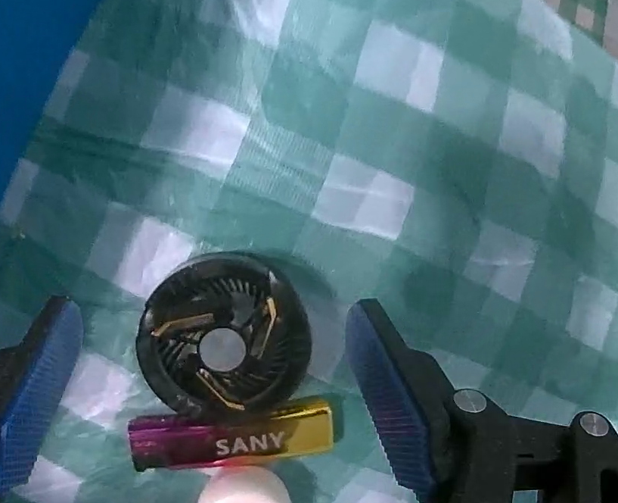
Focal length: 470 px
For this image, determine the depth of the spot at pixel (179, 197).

Approximately 16.7 cm

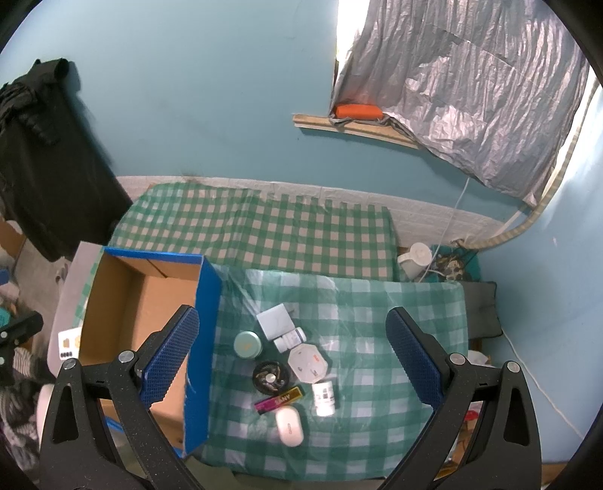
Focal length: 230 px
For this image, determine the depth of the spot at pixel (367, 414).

Approximately 29.9 cm

